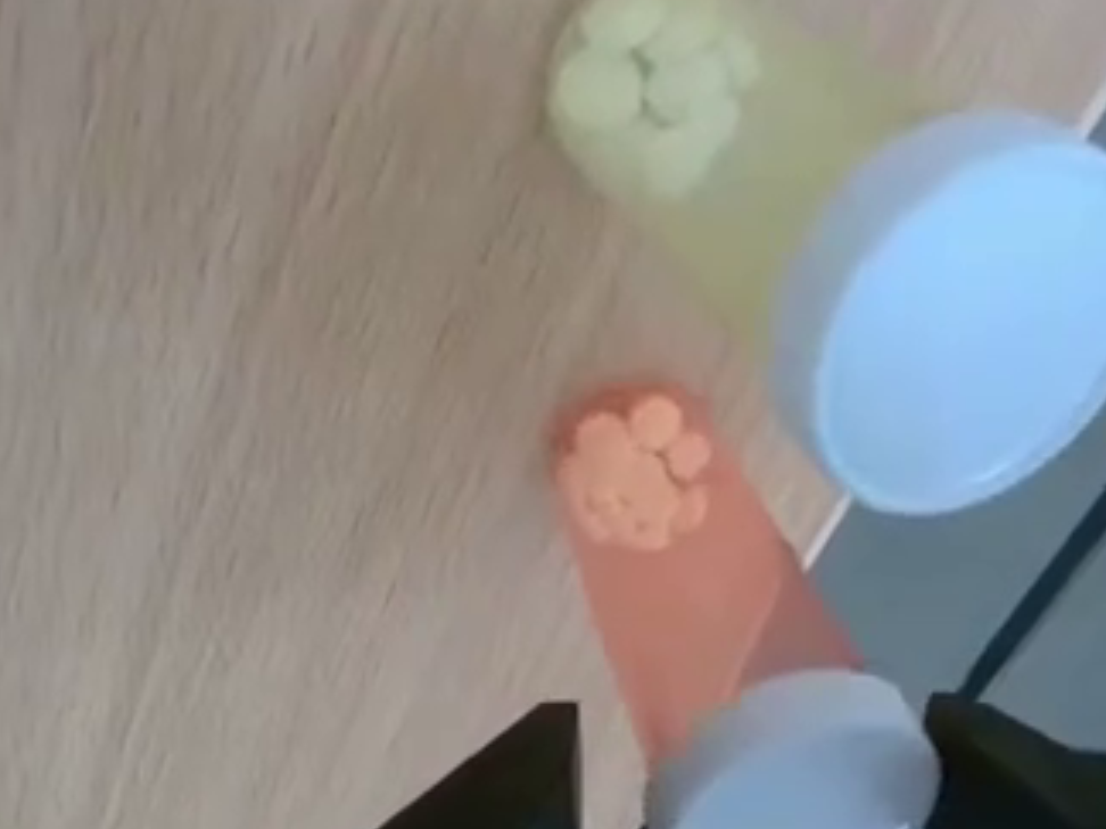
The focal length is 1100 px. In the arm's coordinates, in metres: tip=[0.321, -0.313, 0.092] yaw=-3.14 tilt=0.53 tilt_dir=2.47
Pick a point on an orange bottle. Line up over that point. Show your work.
Orange bottle: pixel (721, 677)
Going straight down, the gripper lands at: (751, 745)
Gap right in the picture: about -0.002 m
Gap up in the picture: about 0.008 m
Picture right, in the arm's axes = (cos(yaw), sin(yaw)) = (cos(-3.14), sin(-3.14)) = (-1.000, -0.002)
Picture up, in the arm's axes = (-sin(yaw), cos(yaw)) = (0.002, -1.000)
Move = gap right * picture right + gap up * picture up = -0.002 * (-1.000, -0.002) + 0.008 * (0.002, -1.000) = (0.002, -0.008) m
New position = tip + move = (0.321, -0.313) + (0.002, -0.008) = (0.323, -0.321) m
Distance to move = sqrt(0.002^2 + (-0.008)^2) = 0.008 m
Lined up before the move (within 0.02 m)? 0.008 < 0.02, so yes
